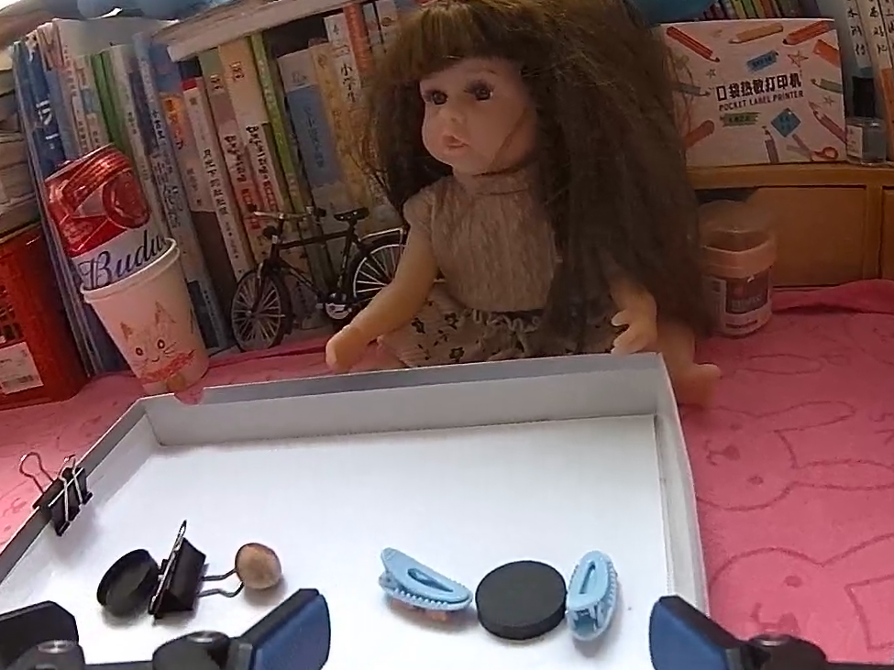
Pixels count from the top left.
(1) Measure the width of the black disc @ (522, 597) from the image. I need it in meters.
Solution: 0.03
